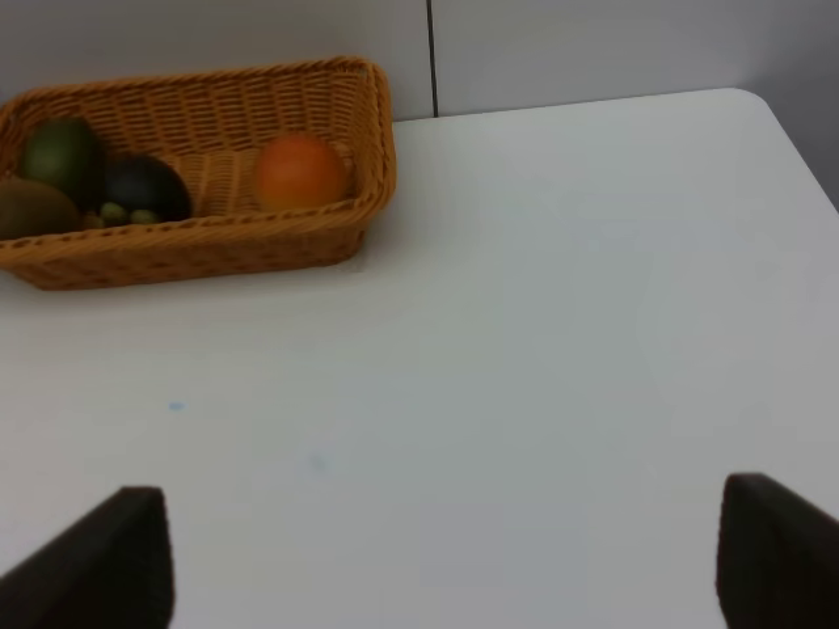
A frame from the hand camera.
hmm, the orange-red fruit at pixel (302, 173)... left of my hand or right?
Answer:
Left.
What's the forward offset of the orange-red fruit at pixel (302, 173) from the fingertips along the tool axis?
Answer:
441 mm.
